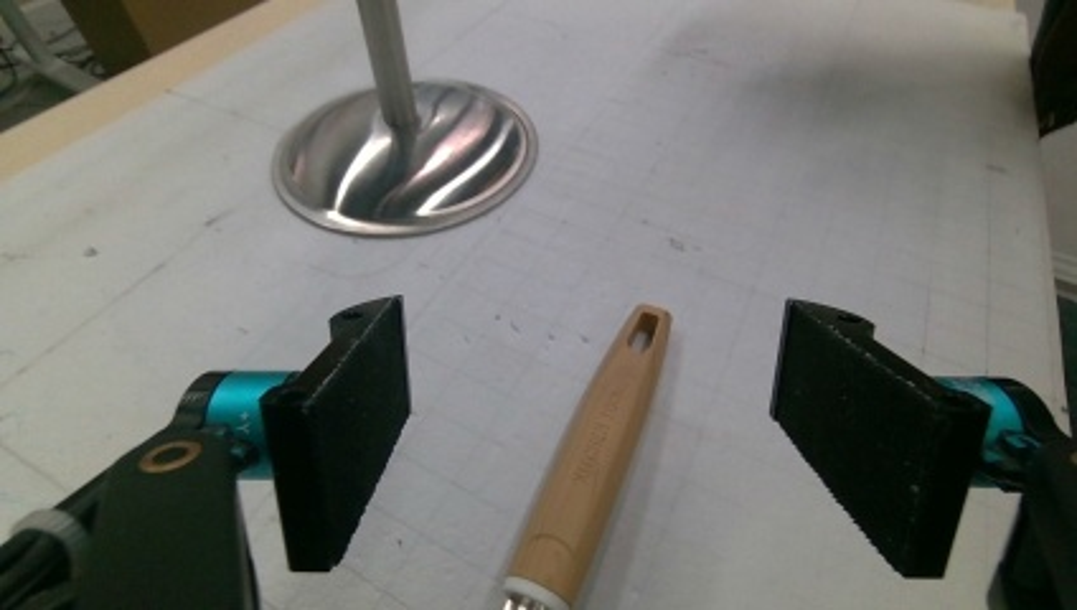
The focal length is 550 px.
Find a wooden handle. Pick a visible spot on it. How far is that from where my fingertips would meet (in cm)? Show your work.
Where the fingertips would meet: pixel (588, 336), depth ≈ 11.2 cm
Wooden handle: pixel (572, 504), depth ≈ 16.5 cm
Ahead = object depth − fingertip depth = 16.5 − 11.2 = 5.3 cm
Right of the fingertips ≈ 0.0 cm
Down from the fingertips ≈ 5.4 cm
Straight-line distance = √(ahead² + right² + down²) = √(5.3² + 0.0² + 5.4²) = 7.6 cm
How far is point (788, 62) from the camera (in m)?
0.39
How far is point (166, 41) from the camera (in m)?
1.39
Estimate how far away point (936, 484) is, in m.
0.07
